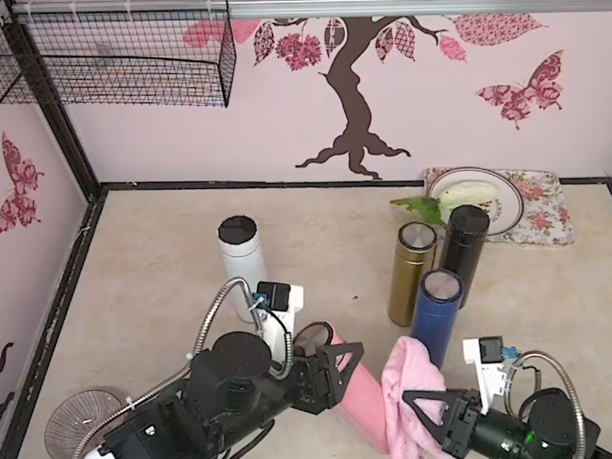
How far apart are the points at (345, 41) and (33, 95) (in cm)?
58.9
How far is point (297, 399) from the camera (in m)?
0.617
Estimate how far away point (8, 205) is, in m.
0.967
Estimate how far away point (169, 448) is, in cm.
50.4
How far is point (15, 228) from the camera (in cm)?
98.6
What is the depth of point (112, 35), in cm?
94.9
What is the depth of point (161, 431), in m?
0.515
